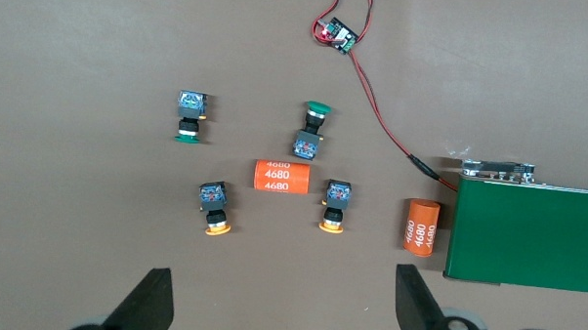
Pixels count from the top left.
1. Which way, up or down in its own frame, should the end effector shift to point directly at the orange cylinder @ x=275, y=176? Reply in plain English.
In gripper coordinates, pointing straight at the orange cylinder @ x=275, y=176 requires the gripper to move down.
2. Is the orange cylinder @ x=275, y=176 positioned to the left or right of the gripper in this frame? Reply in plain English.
To grasp the orange cylinder @ x=275, y=176, the jaws have to slide left.
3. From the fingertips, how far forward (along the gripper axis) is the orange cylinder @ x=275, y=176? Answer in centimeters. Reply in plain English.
The approach-axis offset between the TCP and the orange cylinder @ x=275, y=176 is 39.8 cm.
